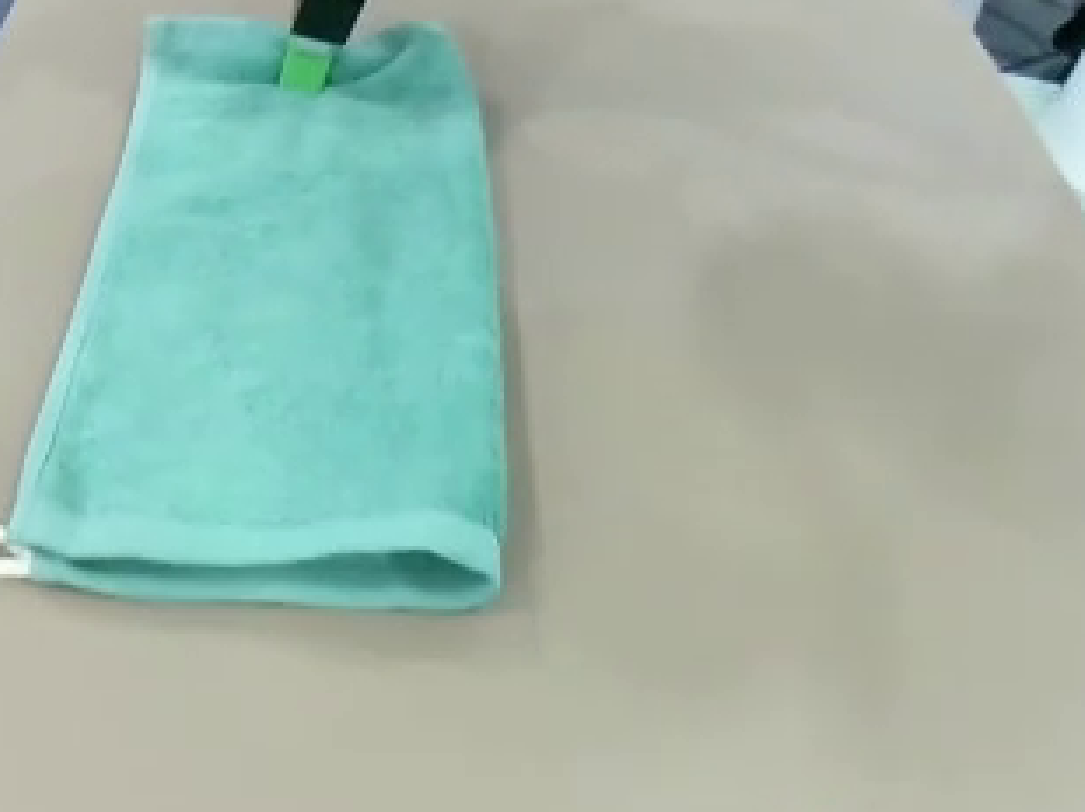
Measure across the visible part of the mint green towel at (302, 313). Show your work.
Actual span ≈ 17.4 cm
Endpoints: (75, 306), (502, 321)
Span in pixels = √((502 − 75)² + (321 − 306)²) = 427 px
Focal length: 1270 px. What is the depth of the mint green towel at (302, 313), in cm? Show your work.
Distance = focal length × actual span ÷ span in pixels = 1270 × 17.4 ÷ 427 = 51.8 cm
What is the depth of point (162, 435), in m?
0.467
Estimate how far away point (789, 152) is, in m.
0.616
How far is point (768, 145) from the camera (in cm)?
61.8
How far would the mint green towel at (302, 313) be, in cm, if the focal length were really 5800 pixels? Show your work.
Distance = focal length × actual span ÷ span in pixels = 5800 × 17.4 ÷ 427 = 236.3 cm
